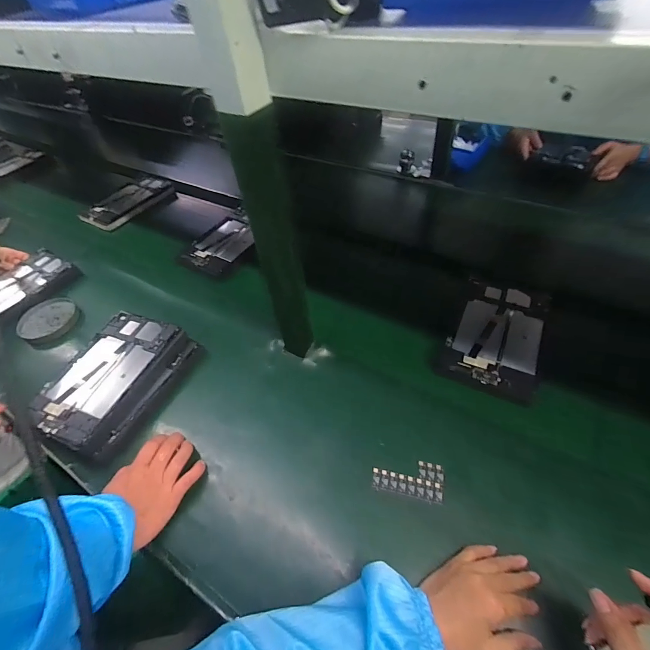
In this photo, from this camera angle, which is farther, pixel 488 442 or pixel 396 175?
pixel 396 175

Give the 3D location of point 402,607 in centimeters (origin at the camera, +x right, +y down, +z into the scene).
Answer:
(8.0, 29.0, 35.9)

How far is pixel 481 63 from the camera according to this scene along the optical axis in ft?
0.822

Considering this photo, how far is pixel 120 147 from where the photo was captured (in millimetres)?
1719

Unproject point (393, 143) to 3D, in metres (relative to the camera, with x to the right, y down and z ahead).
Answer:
(0.243, -0.645, 1.245)

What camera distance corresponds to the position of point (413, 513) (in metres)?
0.457

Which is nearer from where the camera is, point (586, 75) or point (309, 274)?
point (586, 75)

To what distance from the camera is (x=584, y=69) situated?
0.222 m

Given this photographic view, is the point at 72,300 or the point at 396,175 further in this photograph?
the point at 396,175

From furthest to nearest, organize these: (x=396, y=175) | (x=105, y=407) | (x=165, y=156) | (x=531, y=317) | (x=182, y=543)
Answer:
1. (x=165, y=156)
2. (x=396, y=175)
3. (x=531, y=317)
4. (x=105, y=407)
5. (x=182, y=543)

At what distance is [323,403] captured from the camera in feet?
1.870

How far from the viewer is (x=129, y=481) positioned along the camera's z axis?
0.468m

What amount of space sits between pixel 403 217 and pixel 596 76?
2.978 feet

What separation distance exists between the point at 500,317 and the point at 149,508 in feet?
2.040

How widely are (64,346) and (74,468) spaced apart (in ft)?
0.992

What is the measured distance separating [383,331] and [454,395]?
0.193 metres

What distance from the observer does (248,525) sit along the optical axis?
47.8 cm

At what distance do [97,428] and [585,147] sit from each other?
1.309 metres

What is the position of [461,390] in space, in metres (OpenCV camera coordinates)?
(0.213, 0.102, 0.548)

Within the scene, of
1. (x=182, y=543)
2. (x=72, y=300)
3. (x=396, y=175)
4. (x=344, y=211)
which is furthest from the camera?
(x=344, y=211)

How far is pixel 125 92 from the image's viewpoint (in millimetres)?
1584

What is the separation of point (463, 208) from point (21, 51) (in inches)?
36.72

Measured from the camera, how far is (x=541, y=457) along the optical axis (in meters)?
0.554
